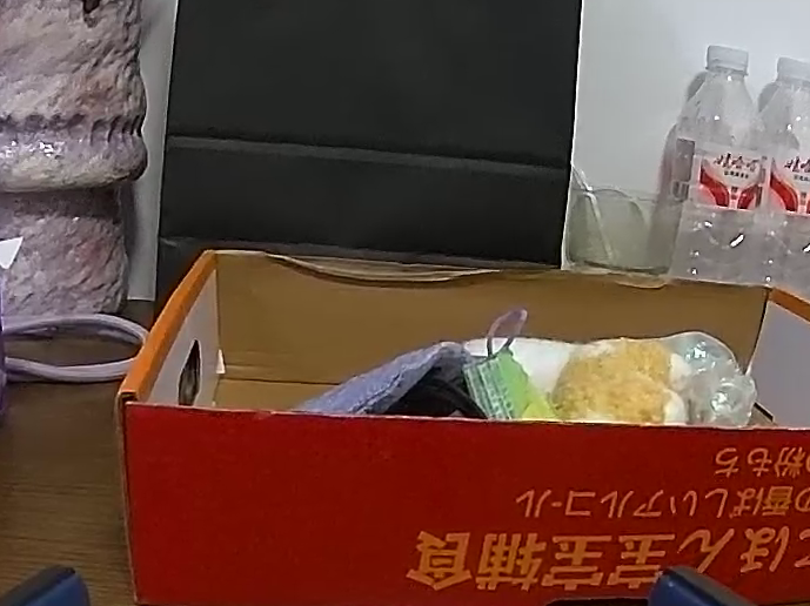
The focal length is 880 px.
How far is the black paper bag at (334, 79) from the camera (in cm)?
53.9
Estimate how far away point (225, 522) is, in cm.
25.5
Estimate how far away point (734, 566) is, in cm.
27.4
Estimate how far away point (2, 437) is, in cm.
38.2
